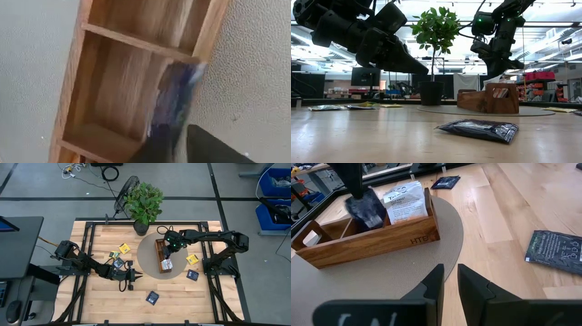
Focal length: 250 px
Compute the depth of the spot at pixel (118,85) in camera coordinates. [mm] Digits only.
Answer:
192
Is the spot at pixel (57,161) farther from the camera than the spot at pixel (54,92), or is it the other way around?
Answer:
spot at pixel (54,92)
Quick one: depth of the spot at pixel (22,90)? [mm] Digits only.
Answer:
230
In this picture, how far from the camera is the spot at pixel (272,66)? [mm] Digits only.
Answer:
167
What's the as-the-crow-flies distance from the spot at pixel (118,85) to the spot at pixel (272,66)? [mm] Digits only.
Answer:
111
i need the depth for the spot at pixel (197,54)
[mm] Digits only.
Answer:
133
